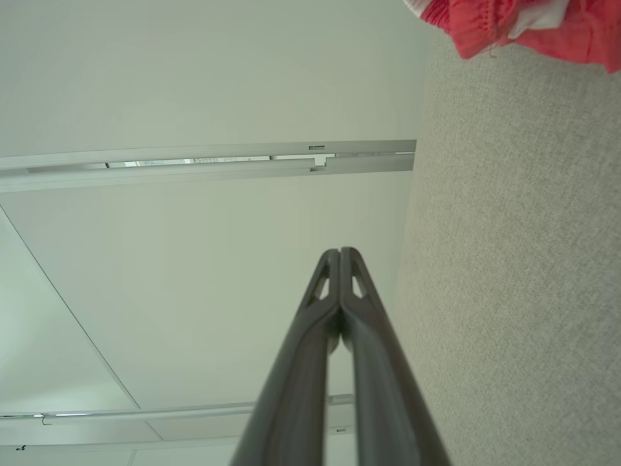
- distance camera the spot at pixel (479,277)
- Depth: 22.9 cm.
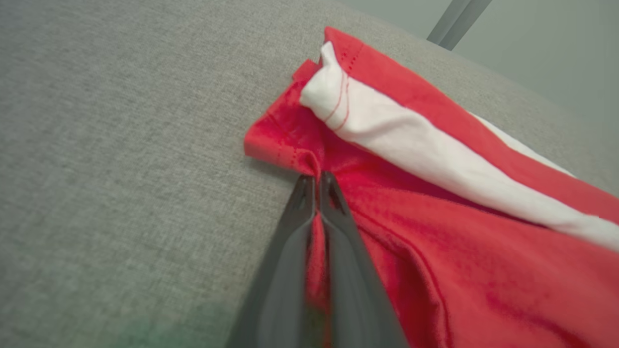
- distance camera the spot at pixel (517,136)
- Depth: 15.7 cm.
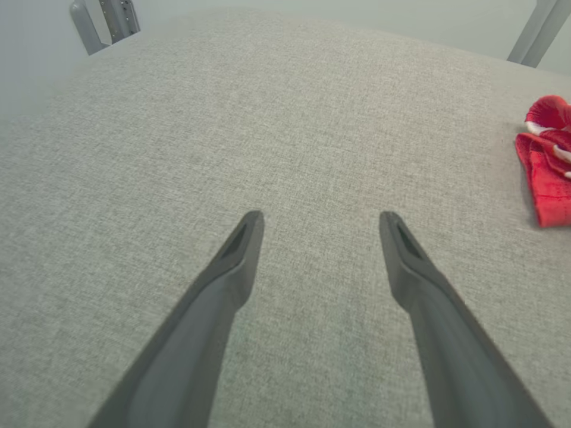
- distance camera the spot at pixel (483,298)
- Depth: 12.5 cm.
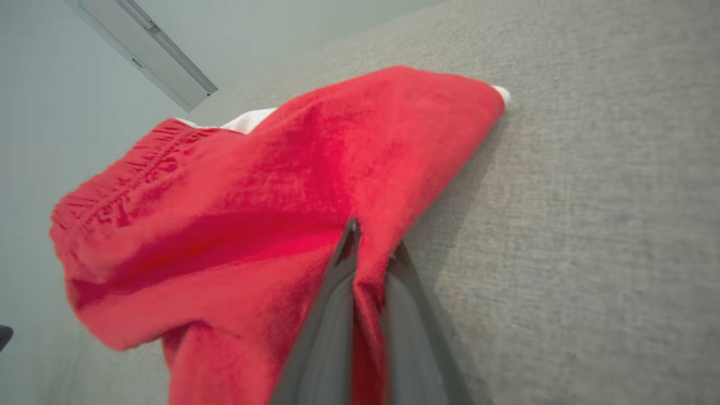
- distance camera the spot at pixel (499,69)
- Depth: 13.8 cm.
